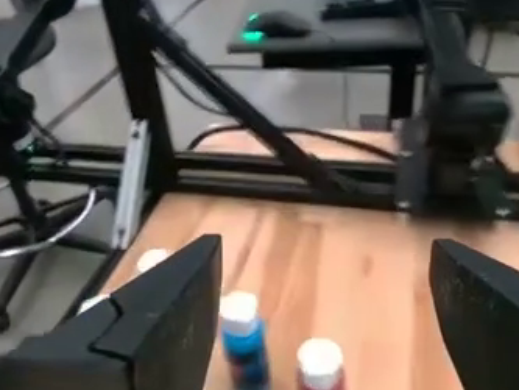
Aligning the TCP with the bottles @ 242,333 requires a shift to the left.
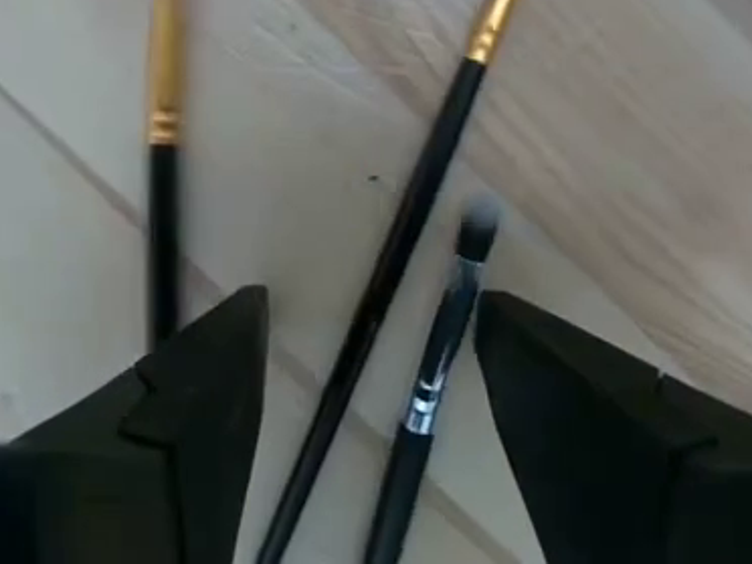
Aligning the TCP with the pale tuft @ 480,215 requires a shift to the right.
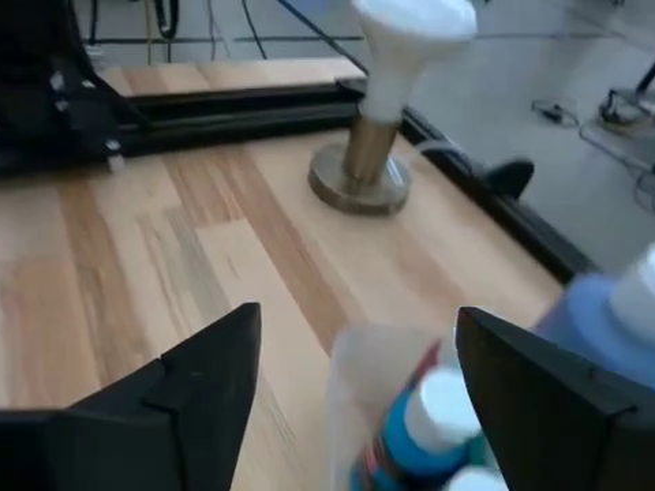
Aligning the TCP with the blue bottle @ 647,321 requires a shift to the right.
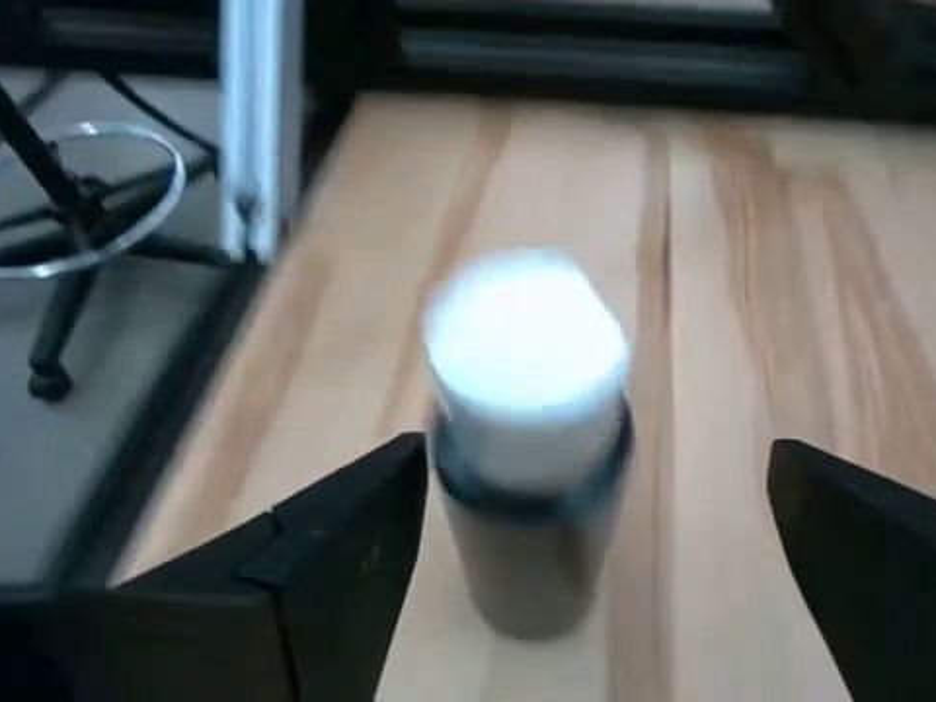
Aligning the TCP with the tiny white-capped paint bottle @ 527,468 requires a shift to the left.
